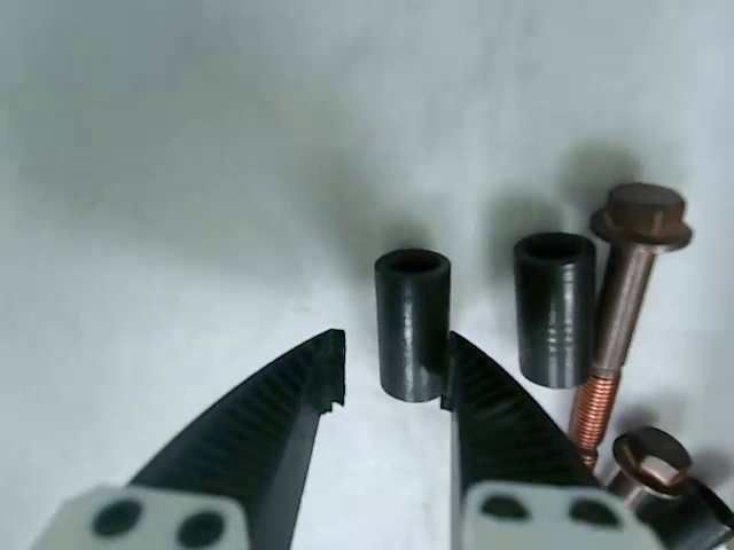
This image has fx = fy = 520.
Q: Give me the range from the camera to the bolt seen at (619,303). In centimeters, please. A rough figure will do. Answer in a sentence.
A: I'd estimate 12 centimetres.
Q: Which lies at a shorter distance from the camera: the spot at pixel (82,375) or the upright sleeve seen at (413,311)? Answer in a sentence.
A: The closer one is the upright sleeve seen at (413,311).
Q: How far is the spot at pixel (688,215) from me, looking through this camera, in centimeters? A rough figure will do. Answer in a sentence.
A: The spot at pixel (688,215) sits about 12 centimetres away.
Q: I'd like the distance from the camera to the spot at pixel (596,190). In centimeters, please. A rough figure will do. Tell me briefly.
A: Approximately 12 centimetres.
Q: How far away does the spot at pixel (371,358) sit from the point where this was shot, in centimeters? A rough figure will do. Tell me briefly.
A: Somewhere near 14 centimetres.
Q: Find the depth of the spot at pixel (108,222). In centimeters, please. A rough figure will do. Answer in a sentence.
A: That's 12 centimetres.
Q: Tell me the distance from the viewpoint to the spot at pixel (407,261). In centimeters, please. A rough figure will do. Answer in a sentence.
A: I'd say 12 centimetres.
